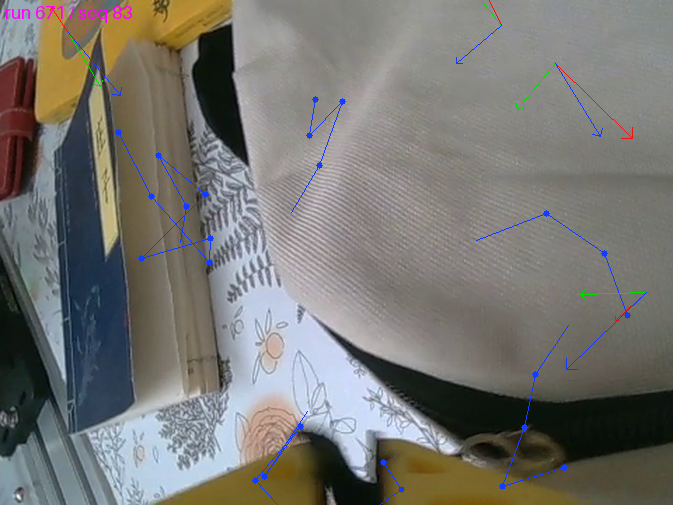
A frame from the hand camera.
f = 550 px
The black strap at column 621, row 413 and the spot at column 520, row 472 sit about 2.5cm from each other.
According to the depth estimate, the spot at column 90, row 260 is 30.0cm from the camera.
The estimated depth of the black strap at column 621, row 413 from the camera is 11.4cm.
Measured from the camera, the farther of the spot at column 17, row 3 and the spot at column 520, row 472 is the spot at column 17, row 3.
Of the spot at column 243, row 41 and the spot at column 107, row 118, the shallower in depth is the spot at column 243, row 41.
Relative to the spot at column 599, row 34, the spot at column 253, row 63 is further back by 2.9cm.
